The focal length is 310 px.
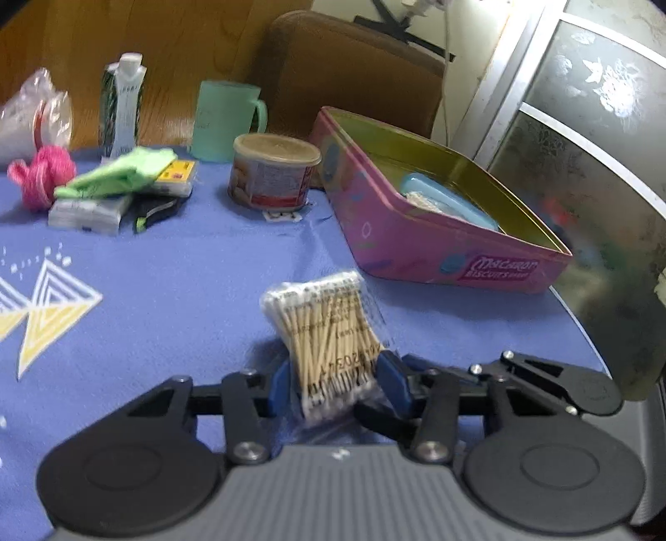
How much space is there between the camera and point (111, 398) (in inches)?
4.48

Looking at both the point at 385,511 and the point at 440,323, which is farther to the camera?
the point at 440,323

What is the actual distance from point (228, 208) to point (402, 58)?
417 mm

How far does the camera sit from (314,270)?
231 mm

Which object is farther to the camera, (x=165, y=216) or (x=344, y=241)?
(x=344, y=241)

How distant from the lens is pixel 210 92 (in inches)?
11.59

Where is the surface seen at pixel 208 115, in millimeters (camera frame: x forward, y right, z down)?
(313, -161, -207)

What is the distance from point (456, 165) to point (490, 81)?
24.4 cm

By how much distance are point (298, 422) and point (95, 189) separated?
23.6 cm

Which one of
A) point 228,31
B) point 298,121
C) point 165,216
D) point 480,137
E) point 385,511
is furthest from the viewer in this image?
point 480,137

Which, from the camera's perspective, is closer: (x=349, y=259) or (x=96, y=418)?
(x=96, y=418)

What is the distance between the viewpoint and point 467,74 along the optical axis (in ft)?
1.693

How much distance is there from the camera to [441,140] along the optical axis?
63.2 cm

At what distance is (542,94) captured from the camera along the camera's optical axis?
18.12 inches

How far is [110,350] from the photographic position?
0.131m

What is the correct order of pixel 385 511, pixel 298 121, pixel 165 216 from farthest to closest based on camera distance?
pixel 298 121, pixel 165 216, pixel 385 511

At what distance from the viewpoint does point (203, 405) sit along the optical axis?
0.082m

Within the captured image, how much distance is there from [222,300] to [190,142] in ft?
1.028

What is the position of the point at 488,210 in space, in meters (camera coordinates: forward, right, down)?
(0.490, 0.261, -0.130)

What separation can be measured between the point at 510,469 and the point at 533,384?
0.425 ft

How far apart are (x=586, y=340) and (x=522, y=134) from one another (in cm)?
45.7

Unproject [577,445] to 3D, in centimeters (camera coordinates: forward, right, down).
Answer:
(4.5, 5.2, 3.5)

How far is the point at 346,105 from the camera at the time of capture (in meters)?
0.451
